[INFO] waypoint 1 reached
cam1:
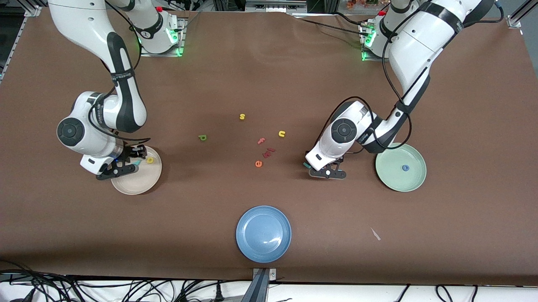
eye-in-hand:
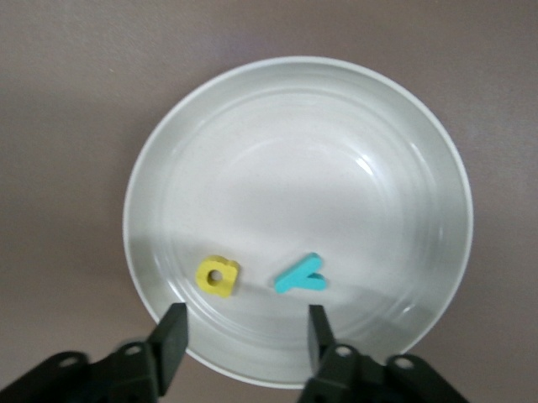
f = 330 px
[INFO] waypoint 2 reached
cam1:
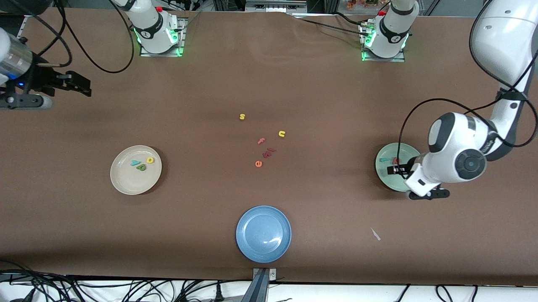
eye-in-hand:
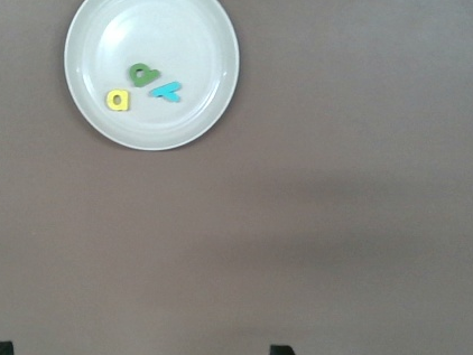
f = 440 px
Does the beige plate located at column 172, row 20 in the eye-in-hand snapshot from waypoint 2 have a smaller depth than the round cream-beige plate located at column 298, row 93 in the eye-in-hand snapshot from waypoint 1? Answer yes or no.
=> no
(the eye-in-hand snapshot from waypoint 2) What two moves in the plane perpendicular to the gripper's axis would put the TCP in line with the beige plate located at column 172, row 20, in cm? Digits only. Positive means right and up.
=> (+1.2, +22.2)
